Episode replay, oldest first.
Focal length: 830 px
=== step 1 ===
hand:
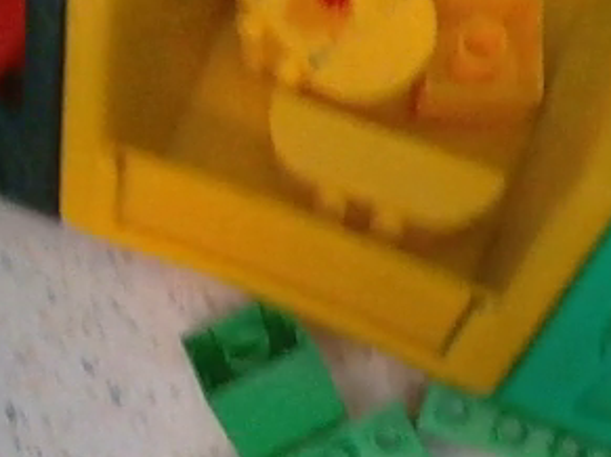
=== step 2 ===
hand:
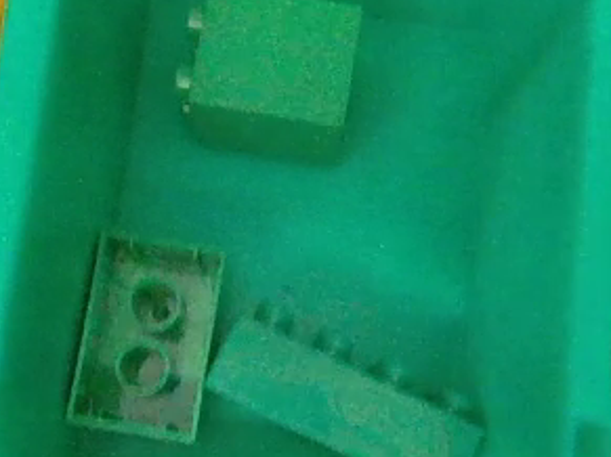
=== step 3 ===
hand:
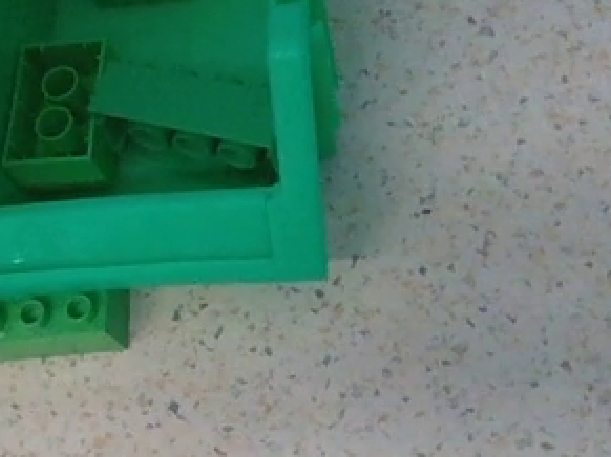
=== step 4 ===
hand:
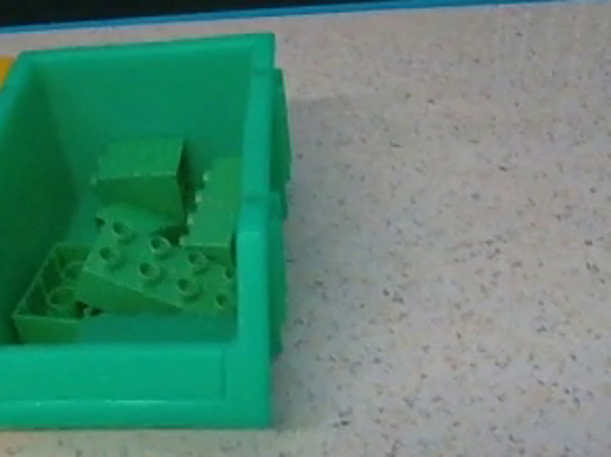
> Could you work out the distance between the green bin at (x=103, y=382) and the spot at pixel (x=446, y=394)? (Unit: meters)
0.128
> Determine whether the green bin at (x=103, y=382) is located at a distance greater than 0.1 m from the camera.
yes
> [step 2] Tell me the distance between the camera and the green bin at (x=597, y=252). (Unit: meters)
0.153
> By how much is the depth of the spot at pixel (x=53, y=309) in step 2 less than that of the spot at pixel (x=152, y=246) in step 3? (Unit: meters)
0.067
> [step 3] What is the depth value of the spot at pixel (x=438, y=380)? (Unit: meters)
0.246
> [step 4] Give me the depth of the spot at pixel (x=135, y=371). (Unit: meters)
0.275
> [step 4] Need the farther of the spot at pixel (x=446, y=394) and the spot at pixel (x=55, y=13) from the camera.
spot at pixel (x=55, y=13)
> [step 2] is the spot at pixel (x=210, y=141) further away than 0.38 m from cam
no
